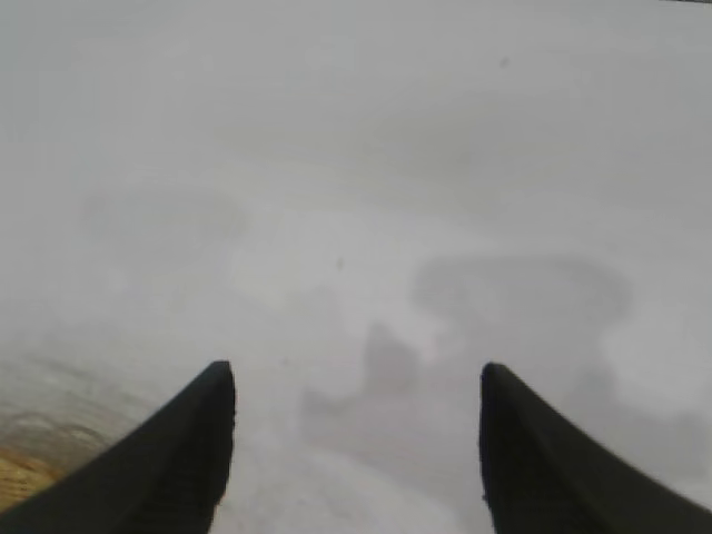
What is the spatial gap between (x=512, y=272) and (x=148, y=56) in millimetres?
259

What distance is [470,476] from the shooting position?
0.257 m

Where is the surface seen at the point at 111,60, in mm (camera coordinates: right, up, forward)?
(-158, 124, 367)

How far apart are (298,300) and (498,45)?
0.559 feet

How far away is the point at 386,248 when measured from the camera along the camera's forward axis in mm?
290

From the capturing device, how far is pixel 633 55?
0.925 feet

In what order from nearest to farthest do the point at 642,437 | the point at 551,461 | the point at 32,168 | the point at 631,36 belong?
the point at 551,461 < the point at 642,437 < the point at 631,36 < the point at 32,168

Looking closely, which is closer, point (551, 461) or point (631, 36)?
point (551, 461)

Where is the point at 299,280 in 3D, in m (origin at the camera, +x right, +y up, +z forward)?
(-0.031, -0.014, 0.299)

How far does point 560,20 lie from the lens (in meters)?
0.297

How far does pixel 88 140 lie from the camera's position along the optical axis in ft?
1.173

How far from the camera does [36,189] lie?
0.361 meters

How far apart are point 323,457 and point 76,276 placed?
0.182 metres

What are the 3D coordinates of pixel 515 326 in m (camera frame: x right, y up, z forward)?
(0.072, -0.033, 0.266)

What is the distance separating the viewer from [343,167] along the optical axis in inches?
12.09

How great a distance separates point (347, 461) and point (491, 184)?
5.97 inches

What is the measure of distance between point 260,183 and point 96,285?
114 millimetres

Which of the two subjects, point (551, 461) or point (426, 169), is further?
point (426, 169)

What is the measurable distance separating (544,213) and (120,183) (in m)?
0.243

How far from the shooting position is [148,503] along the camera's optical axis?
76mm

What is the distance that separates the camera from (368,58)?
0.318 m

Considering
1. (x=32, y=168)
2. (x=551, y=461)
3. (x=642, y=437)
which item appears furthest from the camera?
(x=32, y=168)

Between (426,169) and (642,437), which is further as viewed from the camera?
(426,169)
